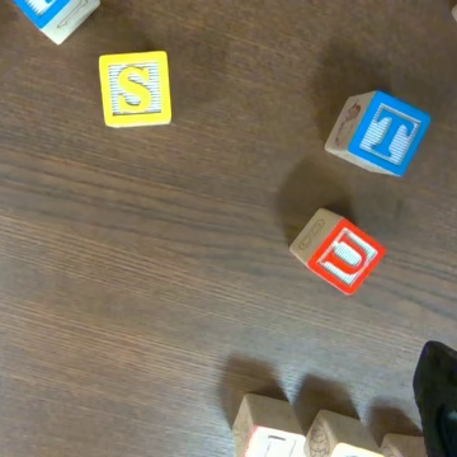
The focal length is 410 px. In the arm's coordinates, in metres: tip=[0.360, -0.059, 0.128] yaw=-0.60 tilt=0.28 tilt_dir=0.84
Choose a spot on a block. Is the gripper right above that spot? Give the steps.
Block: pixel (334, 248)
Spot straight below the gripper: (176, 245)
Error right in the image ≈ 0.078 m
Error up in the image ≈ 0.005 m
Image right, in the arm's axes = (cos(yaw), sin(yaw)) = (cos(-0.60), sin(-0.60)) = (0.825, -0.565)
Image up, in the arm's axes = (-sin(yaw), cos(yaw)) = (0.565, 0.825)
Move = error right × image right + error up × image up = 0.078 × (0.825, -0.565) + 0.005 × (0.565, 0.825) = (0.067, -0.040) m
New position = tip + move = (0.360, -0.059) + (0.067, -0.040) = (0.427, -0.099) m
Length of the move = √(0.067² + (-0.040)²) = 0.078 m
Lined up (within 0.02 m)? 0.078 ≥ 0.02, so no
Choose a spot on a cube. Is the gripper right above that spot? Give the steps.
Cube: pixel (380, 128)
Spot straight below the gripper: (176, 245)
Error right in the image ≈ 0.094 m
Error up in the image ≈ 0.062 m
Image right, in the arm's axes = (cos(yaw), sin(yaw)) = (cos(-0.60), sin(-0.60)) = (0.825, -0.565)
Image up, in the arm's axes = (-sin(yaw), cos(yaw)) = (0.565, 0.825)
Move = error right × image right + error up × image up = 0.094 × (0.825, -0.565) + 0.062 × (0.565, 0.825) = (0.113, -0.002) m
New position = tip + move = (0.360, -0.059) + (0.113, -0.002) = (0.473, -0.061) m
Length of the move = √(0.113² + (-0.002)²) = 0.113 m
Lined up (within 0.02 m)? 0.113 ≥ 0.02, so no
